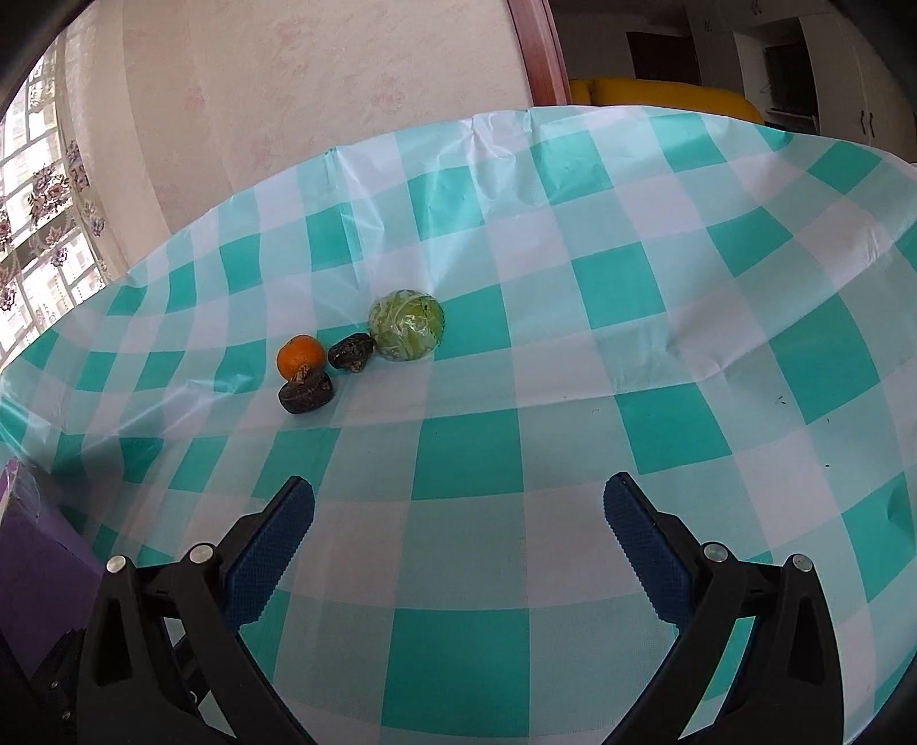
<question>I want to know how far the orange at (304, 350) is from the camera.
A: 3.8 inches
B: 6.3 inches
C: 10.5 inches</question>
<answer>C</answer>
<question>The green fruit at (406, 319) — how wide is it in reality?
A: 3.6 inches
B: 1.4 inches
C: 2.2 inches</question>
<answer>C</answer>
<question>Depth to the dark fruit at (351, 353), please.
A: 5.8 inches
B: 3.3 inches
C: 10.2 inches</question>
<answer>C</answer>
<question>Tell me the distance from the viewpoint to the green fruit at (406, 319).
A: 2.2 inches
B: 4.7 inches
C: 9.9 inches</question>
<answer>C</answer>
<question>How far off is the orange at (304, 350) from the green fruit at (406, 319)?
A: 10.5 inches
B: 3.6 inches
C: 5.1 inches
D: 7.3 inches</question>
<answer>B</answer>
